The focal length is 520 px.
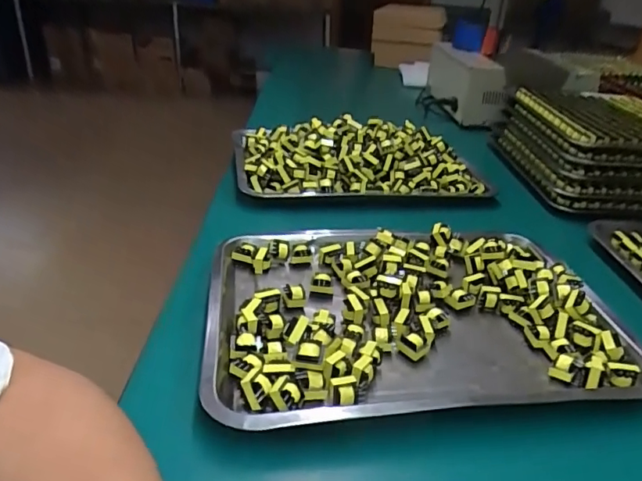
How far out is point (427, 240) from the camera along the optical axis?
0.606 metres

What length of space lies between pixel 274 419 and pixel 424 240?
1.049 feet

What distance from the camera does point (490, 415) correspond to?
1.228 feet

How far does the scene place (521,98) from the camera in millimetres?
949

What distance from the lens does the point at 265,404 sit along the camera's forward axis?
0.381m

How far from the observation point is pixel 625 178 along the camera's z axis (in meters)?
0.727

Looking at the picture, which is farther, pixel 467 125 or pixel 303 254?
pixel 467 125

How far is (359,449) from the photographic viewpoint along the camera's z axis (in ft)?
1.171

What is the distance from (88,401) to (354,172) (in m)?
0.511

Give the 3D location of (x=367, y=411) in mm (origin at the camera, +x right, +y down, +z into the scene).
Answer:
(33, 121, 365)

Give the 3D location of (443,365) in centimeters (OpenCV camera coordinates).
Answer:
(10.7, 10.9, 44.6)

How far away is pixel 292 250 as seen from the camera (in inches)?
22.65

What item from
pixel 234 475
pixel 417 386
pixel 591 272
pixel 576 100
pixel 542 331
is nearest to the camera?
pixel 234 475

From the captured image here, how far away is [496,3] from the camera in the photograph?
1328 mm

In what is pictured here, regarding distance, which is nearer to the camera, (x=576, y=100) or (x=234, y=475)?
(x=234, y=475)

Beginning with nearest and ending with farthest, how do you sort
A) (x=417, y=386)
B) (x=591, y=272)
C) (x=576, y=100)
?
(x=417, y=386) < (x=591, y=272) < (x=576, y=100)

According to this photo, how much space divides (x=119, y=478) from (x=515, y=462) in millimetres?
269

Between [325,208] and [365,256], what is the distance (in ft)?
0.579

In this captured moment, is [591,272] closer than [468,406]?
No

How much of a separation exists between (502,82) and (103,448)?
106.9cm

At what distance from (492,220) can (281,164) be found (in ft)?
1.050

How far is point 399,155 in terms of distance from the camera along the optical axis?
78.9cm

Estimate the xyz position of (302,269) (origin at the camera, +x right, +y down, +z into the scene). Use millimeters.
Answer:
(-20, 32, 566)
